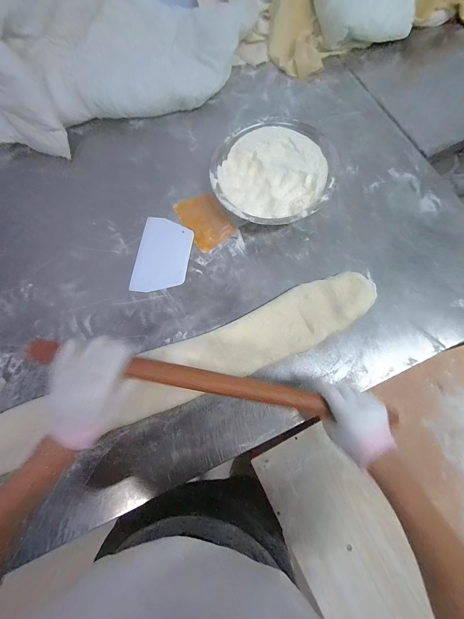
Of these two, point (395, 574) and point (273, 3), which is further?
point (273, 3)

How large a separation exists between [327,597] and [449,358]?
1.817 ft

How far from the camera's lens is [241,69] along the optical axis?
2.482ft

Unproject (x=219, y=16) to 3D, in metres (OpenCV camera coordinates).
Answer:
(-0.040, -0.933, 0.812)

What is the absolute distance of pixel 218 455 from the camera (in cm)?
49.2

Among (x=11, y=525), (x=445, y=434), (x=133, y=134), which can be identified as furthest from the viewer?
(x=133, y=134)

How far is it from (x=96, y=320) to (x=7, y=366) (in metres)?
0.21

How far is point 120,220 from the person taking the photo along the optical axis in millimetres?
649

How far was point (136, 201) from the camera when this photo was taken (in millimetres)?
657

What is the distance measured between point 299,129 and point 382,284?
41.5 centimetres

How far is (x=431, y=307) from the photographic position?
552 millimetres

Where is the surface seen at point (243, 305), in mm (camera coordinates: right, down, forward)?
(25, -9, 558)

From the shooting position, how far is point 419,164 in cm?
65.1

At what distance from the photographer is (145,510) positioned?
46.5 cm

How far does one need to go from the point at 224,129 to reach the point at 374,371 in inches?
28.37

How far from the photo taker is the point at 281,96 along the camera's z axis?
28.96 inches

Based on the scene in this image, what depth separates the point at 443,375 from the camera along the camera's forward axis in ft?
1.89

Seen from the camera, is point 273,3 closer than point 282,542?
No

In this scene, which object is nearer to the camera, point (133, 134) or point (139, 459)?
point (139, 459)

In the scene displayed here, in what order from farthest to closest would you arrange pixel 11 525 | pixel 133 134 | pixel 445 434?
pixel 133 134, pixel 445 434, pixel 11 525

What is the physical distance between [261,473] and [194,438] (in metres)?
0.18

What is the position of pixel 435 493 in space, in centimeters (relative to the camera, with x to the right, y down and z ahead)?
(40.5, 36.6, 50.7)

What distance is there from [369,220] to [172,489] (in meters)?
0.71
